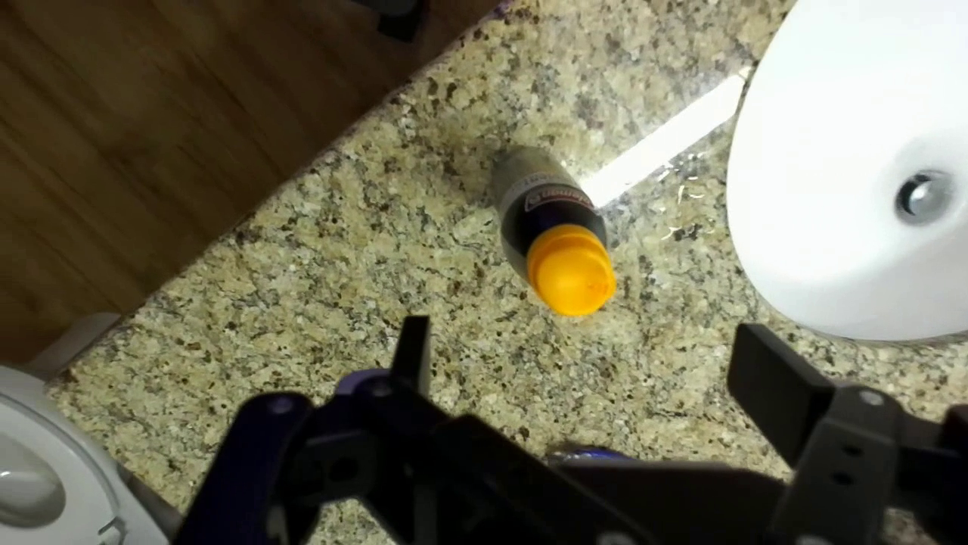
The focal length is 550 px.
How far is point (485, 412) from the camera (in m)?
0.47
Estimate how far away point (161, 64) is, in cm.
117.2
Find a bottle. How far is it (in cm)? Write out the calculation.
Position in the image: (553, 224)
Edges: (508, 258), (592, 204)
Apparent size = √((592 − 508)² + (258 − 204)²) = 100 px
Physical size ≈ 4.6 cm
Distance = focal length × physical size ÷ apparent size = 550 × 4.6 ÷ 100 = 25.3 cm
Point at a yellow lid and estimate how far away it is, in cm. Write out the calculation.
Position in the image: (569, 263)
Edges: (544, 232), (598, 308)
Apparent size = √((598 − 544)² + (308 − 232)²) = 93 px
Physical size ≈ 3.8 cm
Distance = focal length × physical size ÷ apparent size = 550 × 3.8 ÷ 93 = 22.5 cm
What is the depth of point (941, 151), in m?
0.40
